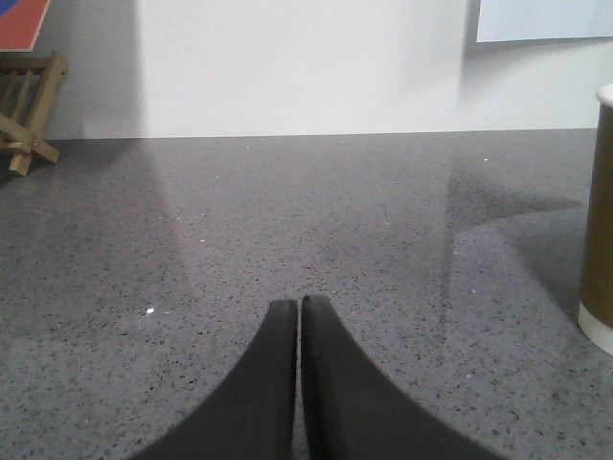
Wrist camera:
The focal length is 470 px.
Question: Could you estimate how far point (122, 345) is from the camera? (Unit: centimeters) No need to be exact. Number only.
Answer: 27

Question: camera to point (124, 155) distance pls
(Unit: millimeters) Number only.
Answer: 609

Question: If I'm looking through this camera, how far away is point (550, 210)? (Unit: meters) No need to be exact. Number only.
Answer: 0.42

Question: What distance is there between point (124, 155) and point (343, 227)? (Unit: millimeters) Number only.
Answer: 345

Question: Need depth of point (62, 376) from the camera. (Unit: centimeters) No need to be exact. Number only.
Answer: 25

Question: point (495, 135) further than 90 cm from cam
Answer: Nope

